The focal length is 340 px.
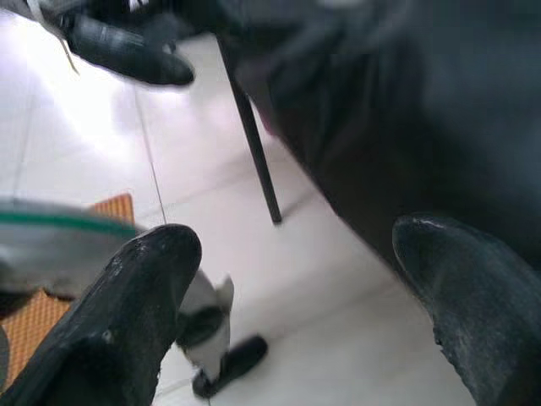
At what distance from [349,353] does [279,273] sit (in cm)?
25.1

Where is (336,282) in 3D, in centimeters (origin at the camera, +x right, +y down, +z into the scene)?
(16.7, 21.3, 87.3)

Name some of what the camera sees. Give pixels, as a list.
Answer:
- orange mat [38,325]

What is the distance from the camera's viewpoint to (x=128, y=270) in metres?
0.07

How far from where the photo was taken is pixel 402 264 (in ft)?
0.34

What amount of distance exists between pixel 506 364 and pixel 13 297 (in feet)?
1.23

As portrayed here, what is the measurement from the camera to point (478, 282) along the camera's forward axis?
2.77 inches

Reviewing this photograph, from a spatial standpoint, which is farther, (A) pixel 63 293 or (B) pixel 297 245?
(B) pixel 297 245

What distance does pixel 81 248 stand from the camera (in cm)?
32.3

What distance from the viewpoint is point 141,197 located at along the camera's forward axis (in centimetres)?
114.1

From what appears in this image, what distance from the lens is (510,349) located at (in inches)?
2.44

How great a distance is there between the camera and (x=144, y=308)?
0.07 m

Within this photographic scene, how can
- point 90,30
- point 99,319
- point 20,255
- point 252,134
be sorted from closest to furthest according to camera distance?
1. point 99,319
2. point 90,30
3. point 20,255
4. point 252,134

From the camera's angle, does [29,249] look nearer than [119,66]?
No

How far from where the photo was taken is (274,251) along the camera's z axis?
0.93 m

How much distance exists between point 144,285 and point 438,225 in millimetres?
71

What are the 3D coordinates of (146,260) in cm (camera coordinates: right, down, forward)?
(-2.7, 1.4, 7.5)
